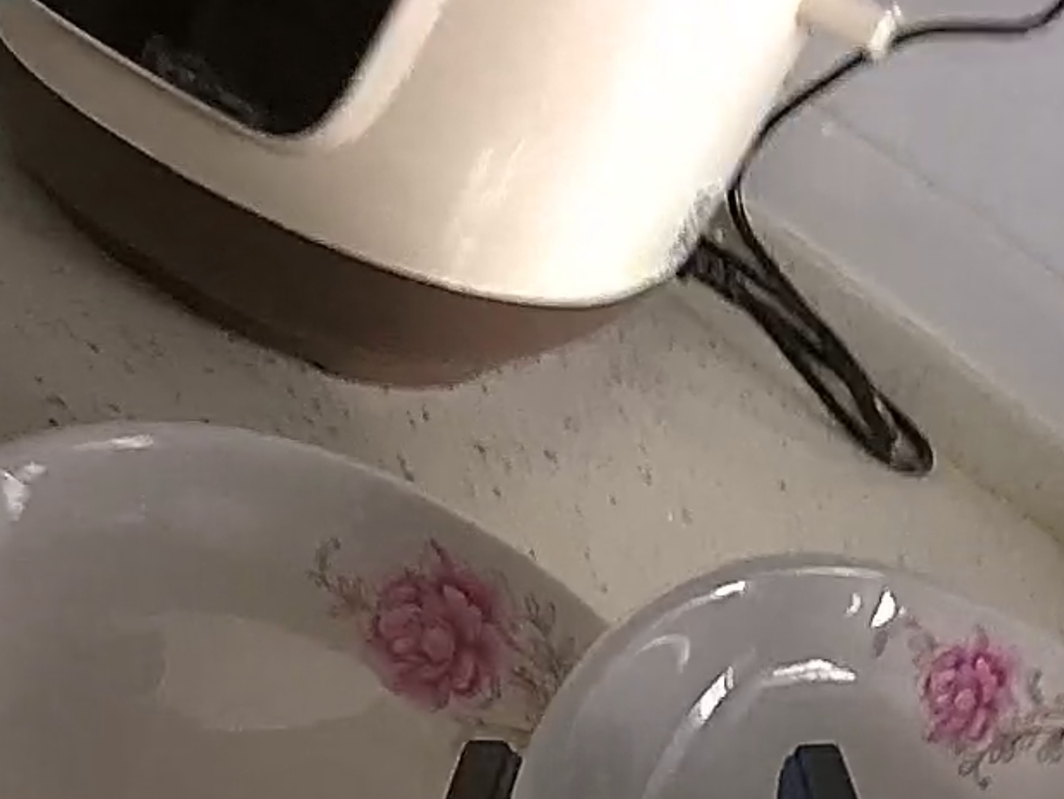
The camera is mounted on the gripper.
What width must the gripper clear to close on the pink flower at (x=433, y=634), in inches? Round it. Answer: 1 inch
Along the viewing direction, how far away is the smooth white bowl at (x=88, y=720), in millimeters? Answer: 145 millimeters
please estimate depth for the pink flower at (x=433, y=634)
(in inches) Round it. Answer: 8 inches
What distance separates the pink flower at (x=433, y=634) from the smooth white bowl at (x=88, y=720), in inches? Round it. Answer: 3 inches
